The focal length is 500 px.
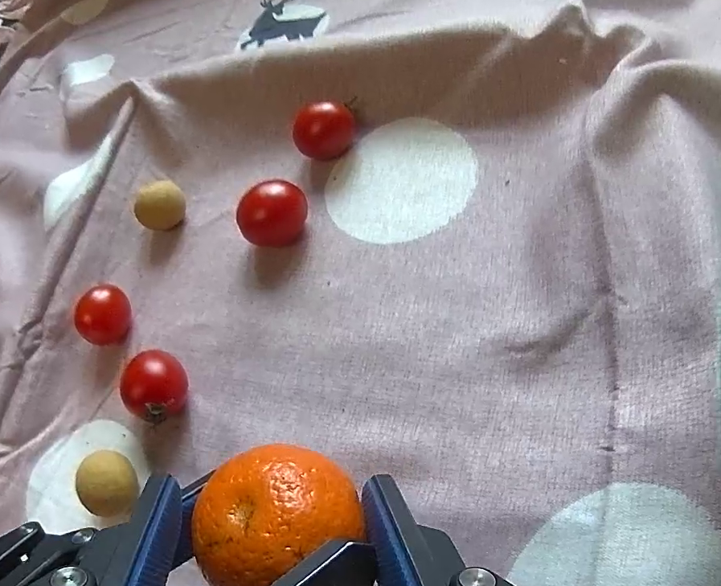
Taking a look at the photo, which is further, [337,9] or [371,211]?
[337,9]

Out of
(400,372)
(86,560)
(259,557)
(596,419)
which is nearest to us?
(86,560)

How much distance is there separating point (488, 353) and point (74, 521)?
18.0cm

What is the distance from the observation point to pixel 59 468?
18.3 cm

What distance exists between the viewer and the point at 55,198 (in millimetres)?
252

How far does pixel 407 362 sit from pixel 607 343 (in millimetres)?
69

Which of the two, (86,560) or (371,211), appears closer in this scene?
(86,560)

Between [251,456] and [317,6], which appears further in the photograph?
[317,6]

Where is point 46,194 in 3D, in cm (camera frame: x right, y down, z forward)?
(-19.2, -6.9, 26.2)

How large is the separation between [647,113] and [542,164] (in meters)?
0.051

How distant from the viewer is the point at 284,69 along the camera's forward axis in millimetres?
237

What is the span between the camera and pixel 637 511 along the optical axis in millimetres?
108

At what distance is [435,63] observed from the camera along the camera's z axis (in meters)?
0.217

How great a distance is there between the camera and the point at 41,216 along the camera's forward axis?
0.868 ft

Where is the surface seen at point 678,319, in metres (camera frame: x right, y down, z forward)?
(0.097, 0.004, 0.127)

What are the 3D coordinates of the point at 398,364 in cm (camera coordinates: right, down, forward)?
(1.3, 2.5, 17.1)

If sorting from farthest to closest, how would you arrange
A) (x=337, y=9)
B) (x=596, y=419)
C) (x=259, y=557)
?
(x=337, y=9) → (x=596, y=419) → (x=259, y=557)

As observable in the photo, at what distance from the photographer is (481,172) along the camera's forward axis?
20.4 cm

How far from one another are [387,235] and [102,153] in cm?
16.6

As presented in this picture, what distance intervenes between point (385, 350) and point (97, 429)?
0.131 meters

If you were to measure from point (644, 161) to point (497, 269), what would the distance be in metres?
0.072

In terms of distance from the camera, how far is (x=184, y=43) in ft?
1.113

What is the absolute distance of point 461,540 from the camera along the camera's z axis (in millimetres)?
131
